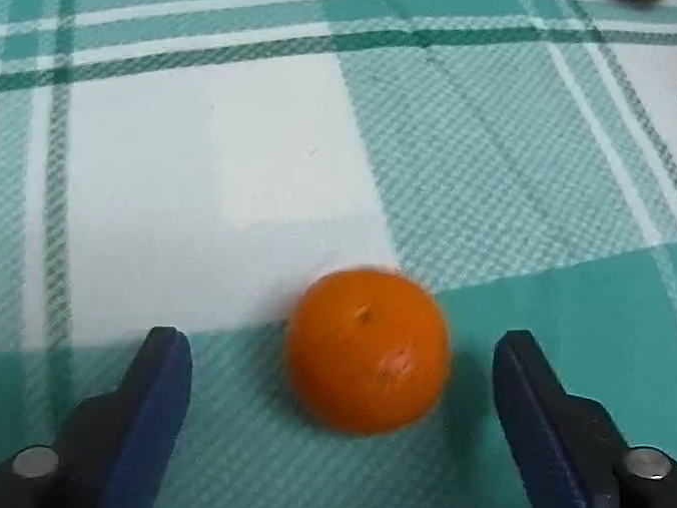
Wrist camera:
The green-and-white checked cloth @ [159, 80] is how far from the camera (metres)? about 0.163 m
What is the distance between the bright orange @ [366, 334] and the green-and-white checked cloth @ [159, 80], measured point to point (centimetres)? about 9.4 cm
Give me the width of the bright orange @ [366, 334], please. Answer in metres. about 0.031 m
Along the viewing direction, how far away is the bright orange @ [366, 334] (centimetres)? about 10.8 cm
